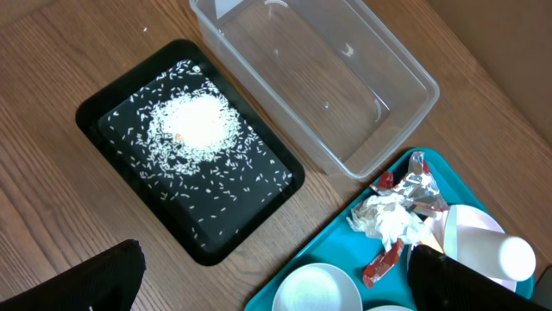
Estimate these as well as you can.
**Question:** Say someone nudges the red sachet at column 384, row 262 straight away from the middle of the picture. Would it slide right or left?
**Answer:** right

**Question:** Suppose the picture were reflected as in a mirror. Where would the red sachet at column 384, row 262 sit relative to the gripper, left or right?
**Answer:** left

